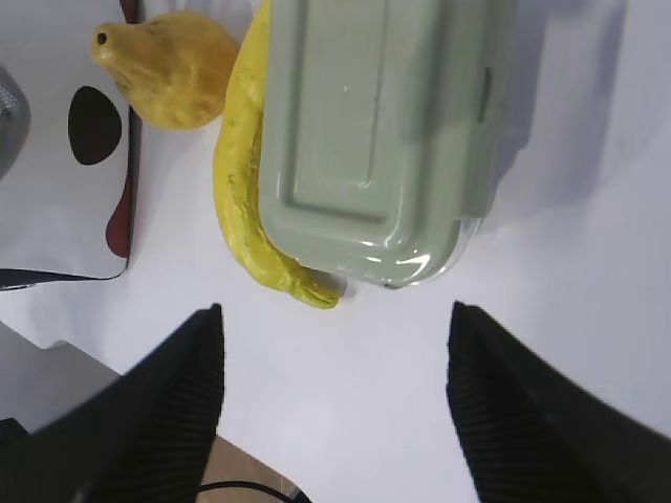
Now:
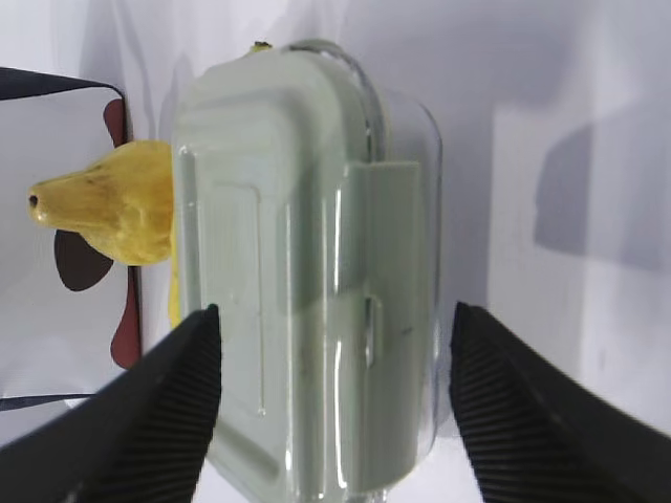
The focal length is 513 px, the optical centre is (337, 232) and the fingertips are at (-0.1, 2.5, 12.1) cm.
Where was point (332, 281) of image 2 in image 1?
[461, 53]
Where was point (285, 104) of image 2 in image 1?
out of view
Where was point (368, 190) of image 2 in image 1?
out of view
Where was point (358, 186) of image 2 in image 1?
out of view
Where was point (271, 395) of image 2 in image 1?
[380, 165]
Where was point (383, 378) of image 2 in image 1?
[488, 133]
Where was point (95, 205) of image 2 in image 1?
[155, 54]
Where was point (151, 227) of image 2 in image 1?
[198, 87]
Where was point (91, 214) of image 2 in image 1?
[151, 61]
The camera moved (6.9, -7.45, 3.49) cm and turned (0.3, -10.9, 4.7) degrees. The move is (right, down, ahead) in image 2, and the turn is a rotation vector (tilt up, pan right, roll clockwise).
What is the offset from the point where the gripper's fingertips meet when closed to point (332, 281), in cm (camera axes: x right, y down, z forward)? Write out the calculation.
Same point in image 1: (461, 53)
Lens distortion: small
With the camera's turn undone = (461, 53) rotated by (-0.3, 10.9, -4.7) degrees = (554, 30)
Parallax in y = 30 − 281 = -251 px
Pixels from centre = 30 − 232 = -202 px
Depth = (focal length × move down − pixels from centre × move ahead) / parallax = (513 × (-7.45) − (-202) × 3.49) / (-251) = (-3821.85 − (-704.98)) / (-251) = -3116.87 / (-251) = 12.4 cm
Right of the camera = (x − centre x) × depth / focal length = (332 − 337) × 12.4 / 513 = -0.1 cm
Down from the camera = (y − centre y) × depth / focal length = (281 − 232) × 12.4 / 513 = 1.2 cm
Offset = (right, down, depth) − fingertips = (-0.1, 1.2, 12.4) − (-0.1, 2.5, 12.1) = (0.0, -1.3, 0.3) cm
Between the fingers? maybe
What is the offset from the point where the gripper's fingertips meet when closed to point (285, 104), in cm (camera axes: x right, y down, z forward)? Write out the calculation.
Same point in image 1: out of view, so can't triangulate
Depth ≈ 12.7 cm
Right of the camera = (x − centre x) × depth / focal length = (285 − 337) × 12.7 / 513 = -1.3 cm
Down from the camera = (y − centre y) × depth / focal length = (104 − 232) × 12.7 / 513 = -3.2 cm
Offset = (right, down, depth) − fingertips = (-1.3, -3.2, 12.7) − (-0.1, 2.5, 12.1) = (-1.2, -5.7, 0.6) cm
Between the fingers? no
